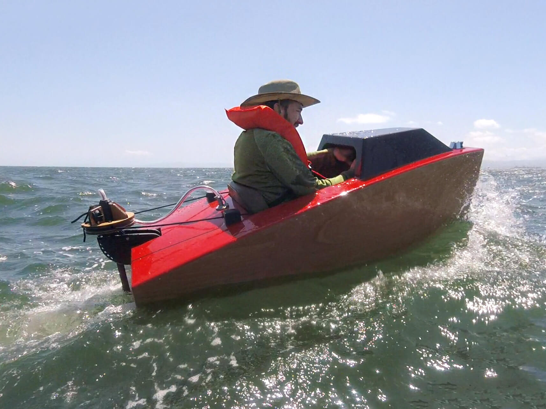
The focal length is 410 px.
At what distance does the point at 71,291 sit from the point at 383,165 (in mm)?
2987

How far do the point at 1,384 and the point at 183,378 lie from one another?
3.13 feet

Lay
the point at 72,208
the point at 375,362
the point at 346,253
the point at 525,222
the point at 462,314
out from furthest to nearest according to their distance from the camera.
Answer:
the point at 72,208
the point at 525,222
the point at 346,253
the point at 462,314
the point at 375,362

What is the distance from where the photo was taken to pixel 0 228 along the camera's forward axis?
6513 millimetres

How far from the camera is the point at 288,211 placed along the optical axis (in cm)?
307

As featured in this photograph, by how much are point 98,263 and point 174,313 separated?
222 cm

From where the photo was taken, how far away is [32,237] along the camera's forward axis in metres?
5.83

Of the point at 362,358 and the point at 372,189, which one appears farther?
the point at 372,189

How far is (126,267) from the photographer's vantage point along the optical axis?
4284mm

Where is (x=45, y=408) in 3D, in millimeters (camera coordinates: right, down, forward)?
(-1098, 985, 2005)

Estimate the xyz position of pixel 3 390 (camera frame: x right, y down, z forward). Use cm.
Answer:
(-139, 96, 215)

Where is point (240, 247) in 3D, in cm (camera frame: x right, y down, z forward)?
(-23, 30, 283)

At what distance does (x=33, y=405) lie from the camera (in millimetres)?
2033

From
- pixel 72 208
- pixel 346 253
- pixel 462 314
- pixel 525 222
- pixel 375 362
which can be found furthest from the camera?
pixel 72 208

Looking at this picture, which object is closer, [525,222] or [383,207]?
[383,207]

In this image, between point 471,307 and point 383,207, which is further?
point 383,207

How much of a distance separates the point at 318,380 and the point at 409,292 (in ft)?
3.86

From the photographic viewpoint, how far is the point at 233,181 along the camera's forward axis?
11.8ft

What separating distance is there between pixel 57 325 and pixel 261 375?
1.65m

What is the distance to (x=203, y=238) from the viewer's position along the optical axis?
3042 millimetres

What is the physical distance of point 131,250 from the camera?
11.0 feet

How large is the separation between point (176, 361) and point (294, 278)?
3.53 feet

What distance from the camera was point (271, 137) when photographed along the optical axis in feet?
10.2
